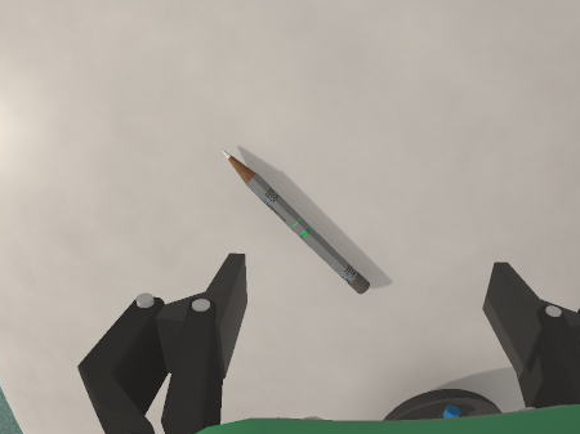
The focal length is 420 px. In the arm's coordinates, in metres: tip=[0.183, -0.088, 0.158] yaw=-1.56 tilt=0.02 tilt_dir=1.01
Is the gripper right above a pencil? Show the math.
Pencil: pixel (299, 226)
Where the gripper would land: (356, 177)
Gap right in the image ≈ -0.031 m
Gap up in the image ≈ -0.029 m
Image right, in the arm's axes = (cos(yaw), sin(yaw)) = (cos(-1.56), sin(-1.56)) = (0.011, -1.000)
Image up, in the arm's axes = (-sin(yaw), cos(yaw)) = (1.000, 0.011)
Move = gap right × image right + gap up × image up = -0.031 × (0.011, -1.000) + (-0.029) × (1.000, 0.011) = (-0.029, 0.031) m
Target = tip + move = (0.183, -0.088) + (-0.029, 0.031) = (0.154, -0.057) m
Distance to move = √((-0.029)² + 0.031²) = 0.042 m
Lined up (within 0.02 m)? 0.042 ≥ 0.02, so no
